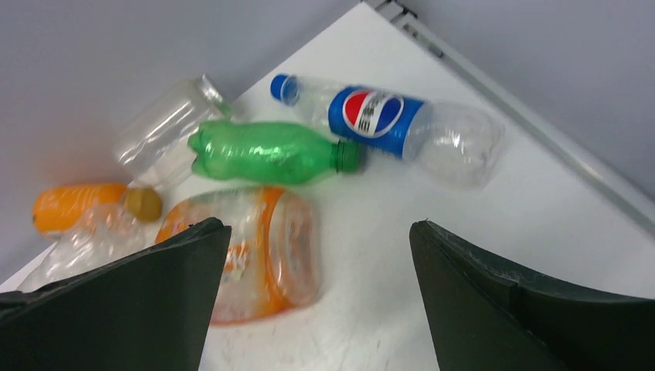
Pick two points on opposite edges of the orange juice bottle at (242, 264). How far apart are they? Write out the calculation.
True span ~ 11.8 cm
Opposite edges: (226, 190), (255, 318)
Span in the image = sqrt((255 - 226)**2 + (318 - 190)**2) = 131 px
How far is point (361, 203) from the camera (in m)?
0.319
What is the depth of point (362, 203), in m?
0.319
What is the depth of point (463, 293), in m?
0.095
